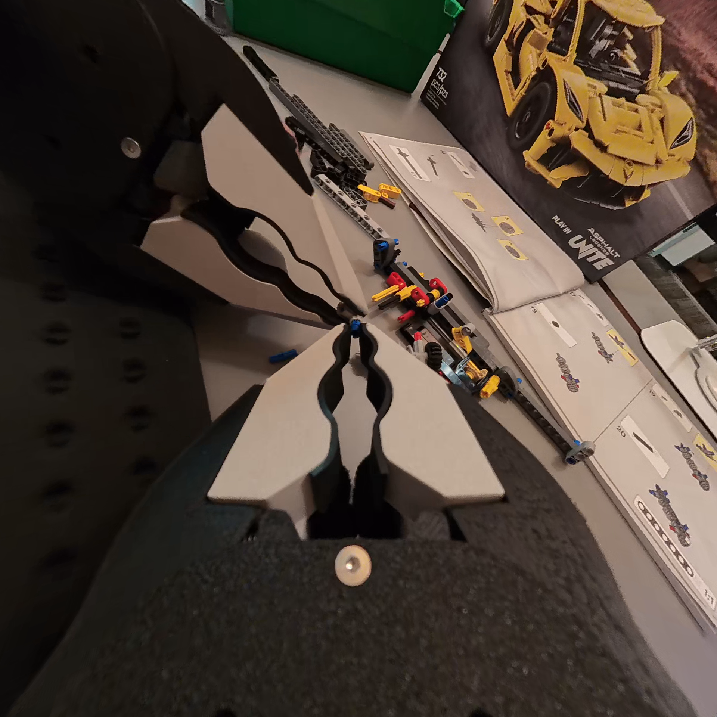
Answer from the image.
Point x=273, y=24 sits 34.1 centimetres from the camera.
The distance between the camera and point x=677, y=183 comes out to 31.5 centimetres.
Comparing how far point x=379, y=307 and point x=22, y=409 are from the camera, the farther is point x=379, y=307.
